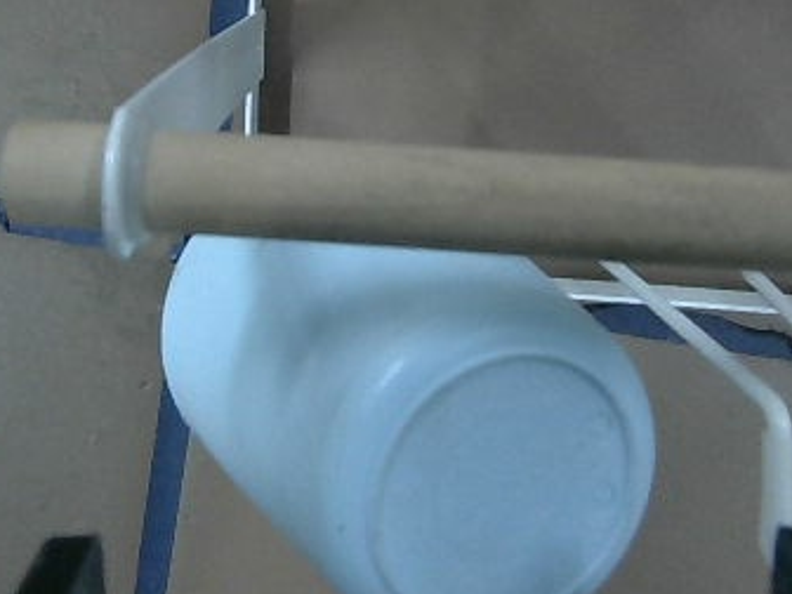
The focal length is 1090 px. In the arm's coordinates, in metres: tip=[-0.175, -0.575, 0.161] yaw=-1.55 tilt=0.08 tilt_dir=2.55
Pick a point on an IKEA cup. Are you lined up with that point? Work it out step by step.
IKEA cup: pixel (418, 470)
Where the gripper would land: (434, 565)
Gap right in the picture ≈ -0.003 m
Gap up in the picture ≈ 0.015 m
Picture right, in the arm's axes = (cos(yaw), sin(yaw)) = (cos(-1.55), sin(-1.55)) = (0.021, -1.000)
Picture up, in the arm's axes = (-sin(yaw), cos(yaw)) = (1.000, 0.021)
Move = gap right × picture right + gap up × picture up = -0.003 × (0.021, -1.000) + 0.015 × (1.000, 0.021) = (0.015, 0.003) m
Target = tip + move = (-0.175, -0.575) + (0.015, 0.003) = (-0.160, -0.572) m
Distance to move = √(0.015² + 0.003²) = 0.015 m
Lined up (within 0.02 m)? 0.015 < 0.02, so yes
